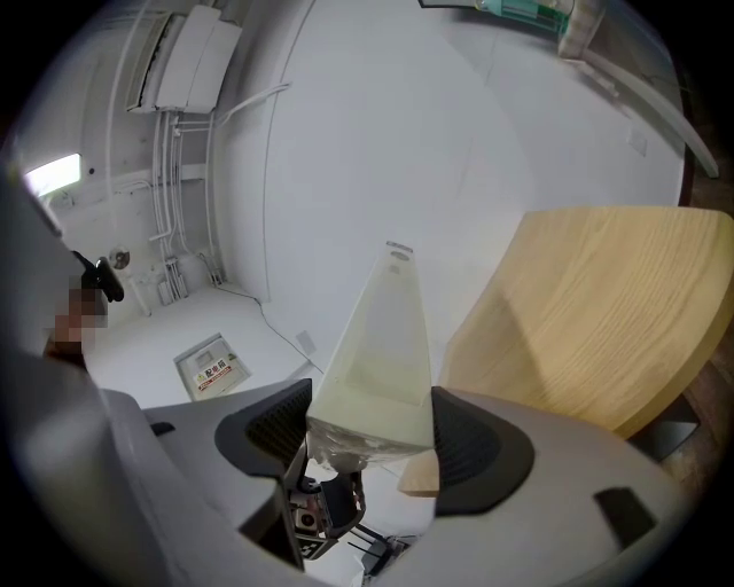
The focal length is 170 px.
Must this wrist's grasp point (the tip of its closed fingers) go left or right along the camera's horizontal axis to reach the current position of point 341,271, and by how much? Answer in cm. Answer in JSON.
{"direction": "left", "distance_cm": 12.7}

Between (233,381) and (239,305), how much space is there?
853mm

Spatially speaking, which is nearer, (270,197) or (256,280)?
(270,197)

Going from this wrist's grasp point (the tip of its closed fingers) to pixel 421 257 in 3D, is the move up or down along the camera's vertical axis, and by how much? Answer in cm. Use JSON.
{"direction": "up", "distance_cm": 19.9}

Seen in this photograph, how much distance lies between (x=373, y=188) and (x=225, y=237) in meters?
1.83

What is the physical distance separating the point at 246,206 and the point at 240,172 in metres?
0.32

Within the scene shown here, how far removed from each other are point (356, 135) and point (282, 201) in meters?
0.61

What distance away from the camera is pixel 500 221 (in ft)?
1.58

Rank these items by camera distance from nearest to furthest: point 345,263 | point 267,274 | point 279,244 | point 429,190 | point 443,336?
point 429,190, point 443,336, point 345,263, point 279,244, point 267,274

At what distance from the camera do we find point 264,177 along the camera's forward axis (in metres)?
0.97

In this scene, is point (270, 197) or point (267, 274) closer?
point (270, 197)

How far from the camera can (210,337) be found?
119.3 cm

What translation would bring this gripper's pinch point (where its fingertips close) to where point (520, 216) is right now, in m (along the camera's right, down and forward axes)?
(0.520, -0.312, 0.332)

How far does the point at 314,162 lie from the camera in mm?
752

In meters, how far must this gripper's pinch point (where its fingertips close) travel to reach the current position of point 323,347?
1.28

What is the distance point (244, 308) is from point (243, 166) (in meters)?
1.30

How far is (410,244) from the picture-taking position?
2.233 ft

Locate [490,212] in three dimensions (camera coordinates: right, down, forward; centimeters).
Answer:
(42.4, -27.7, 48.8)

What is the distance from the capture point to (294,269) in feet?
3.72

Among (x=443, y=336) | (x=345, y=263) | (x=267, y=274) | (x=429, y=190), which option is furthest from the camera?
(x=267, y=274)

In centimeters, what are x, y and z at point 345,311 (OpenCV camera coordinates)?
(-12.0, 10.5, 101.3)

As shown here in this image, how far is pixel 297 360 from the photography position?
123.2 cm

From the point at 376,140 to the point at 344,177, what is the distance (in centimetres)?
21.6

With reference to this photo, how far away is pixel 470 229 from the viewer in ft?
1.79

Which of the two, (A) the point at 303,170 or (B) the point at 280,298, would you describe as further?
(B) the point at 280,298

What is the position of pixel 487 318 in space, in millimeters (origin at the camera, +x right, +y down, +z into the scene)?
(350, 71, 438)

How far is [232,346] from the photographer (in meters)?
1.19
